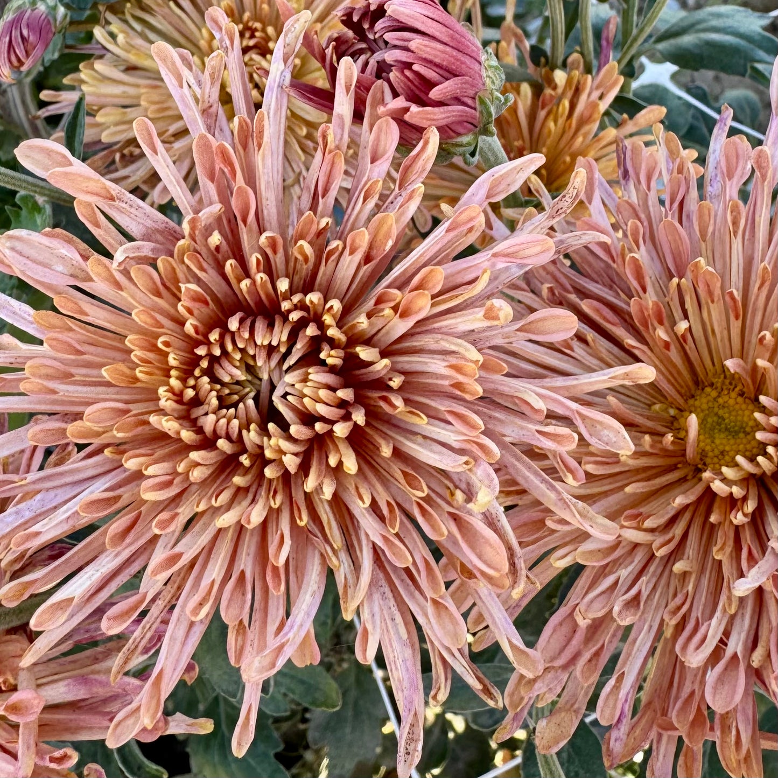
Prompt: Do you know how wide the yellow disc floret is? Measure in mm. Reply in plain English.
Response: Approximately 14 mm.

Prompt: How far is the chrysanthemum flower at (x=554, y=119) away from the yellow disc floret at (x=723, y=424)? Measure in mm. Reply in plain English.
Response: My estimate is 68 mm.

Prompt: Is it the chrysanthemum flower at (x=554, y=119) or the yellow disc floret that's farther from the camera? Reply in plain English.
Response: The chrysanthemum flower is deeper.

